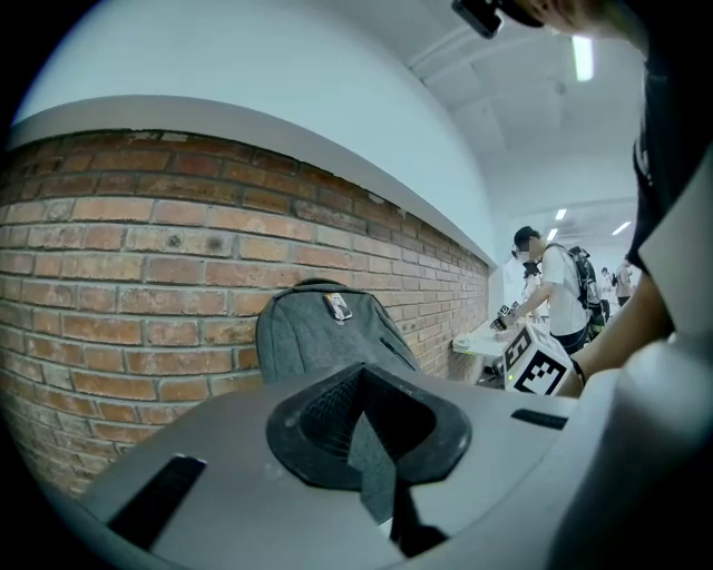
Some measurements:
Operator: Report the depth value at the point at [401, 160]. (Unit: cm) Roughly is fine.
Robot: 42 centimeters
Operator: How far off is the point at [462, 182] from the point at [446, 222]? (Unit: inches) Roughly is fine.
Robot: 17 inches
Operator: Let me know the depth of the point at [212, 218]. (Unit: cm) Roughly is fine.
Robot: 26 centimeters
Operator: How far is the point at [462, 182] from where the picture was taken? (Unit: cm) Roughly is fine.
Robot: 80 centimeters
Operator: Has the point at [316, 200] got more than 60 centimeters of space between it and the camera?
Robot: No
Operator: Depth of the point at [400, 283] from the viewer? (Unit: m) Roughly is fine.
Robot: 0.62 meters
